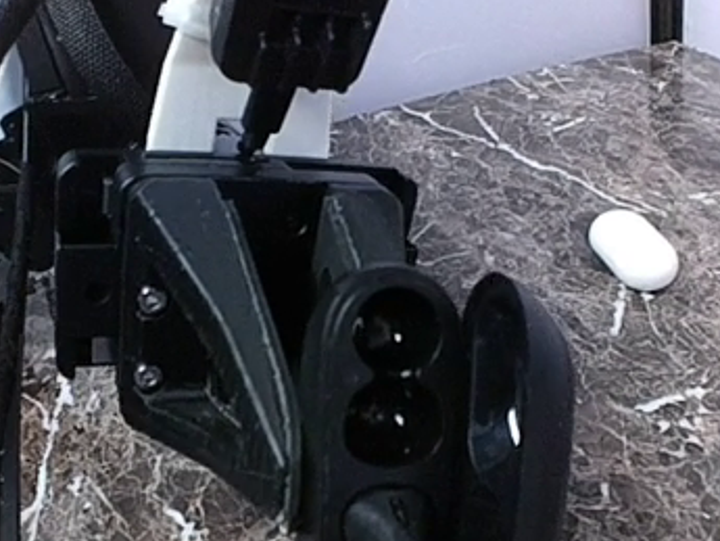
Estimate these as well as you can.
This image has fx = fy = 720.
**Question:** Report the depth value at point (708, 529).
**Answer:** 10.1 inches.

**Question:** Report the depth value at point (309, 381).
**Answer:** 4.5 inches.

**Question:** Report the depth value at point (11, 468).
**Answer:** 13.6 inches.

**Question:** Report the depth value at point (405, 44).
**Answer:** 27.1 inches.

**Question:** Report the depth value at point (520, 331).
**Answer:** 4.0 inches.

